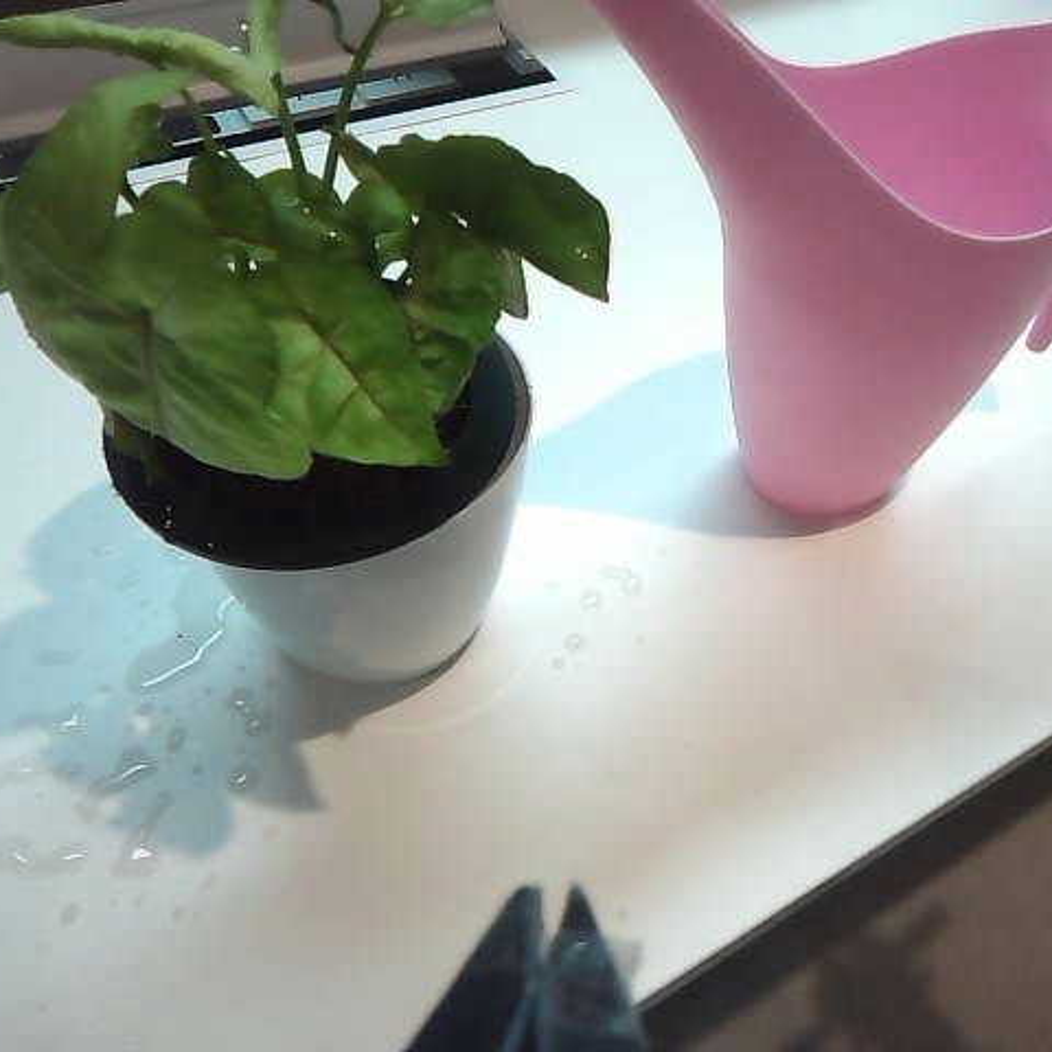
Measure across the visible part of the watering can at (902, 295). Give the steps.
Physical span ≈ 18.6 cm
Endpoints: (897, 483), (909, 52)
Span in pixels = √((909 - 897)² + (483 - 52)²) = 431 px
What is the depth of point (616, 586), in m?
0.463
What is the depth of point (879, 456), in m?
0.441
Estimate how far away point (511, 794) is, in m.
0.397
